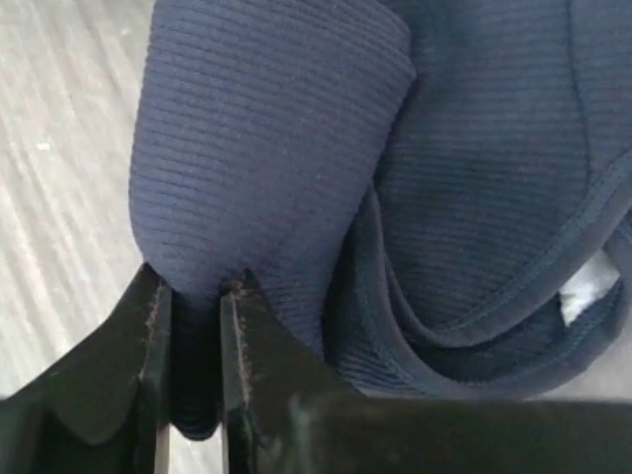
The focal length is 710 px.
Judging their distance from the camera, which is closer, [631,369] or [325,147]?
[325,147]

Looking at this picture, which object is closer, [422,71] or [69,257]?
[422,71]

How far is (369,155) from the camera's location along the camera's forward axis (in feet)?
0.479

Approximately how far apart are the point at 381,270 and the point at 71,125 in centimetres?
9.6

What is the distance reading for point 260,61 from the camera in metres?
0.124

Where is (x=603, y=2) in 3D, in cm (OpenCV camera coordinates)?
(5.7, -4.7, 14.9)

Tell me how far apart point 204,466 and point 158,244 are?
0.084 meters

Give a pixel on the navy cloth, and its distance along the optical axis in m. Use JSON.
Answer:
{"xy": [441, 107], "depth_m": 0.159}

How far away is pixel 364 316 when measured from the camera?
0.491ft

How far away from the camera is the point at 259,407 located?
0.258 feet

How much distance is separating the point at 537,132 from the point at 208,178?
0.072 m

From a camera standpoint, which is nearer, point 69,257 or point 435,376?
point 435,376

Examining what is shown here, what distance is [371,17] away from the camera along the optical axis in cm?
13.4

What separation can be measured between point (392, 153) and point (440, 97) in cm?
1.6

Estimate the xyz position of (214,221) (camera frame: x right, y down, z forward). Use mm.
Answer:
(-18, -3, 124)

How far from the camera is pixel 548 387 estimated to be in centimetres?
15.8

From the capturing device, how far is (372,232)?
0.151m

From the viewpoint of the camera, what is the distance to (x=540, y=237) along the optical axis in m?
0.155
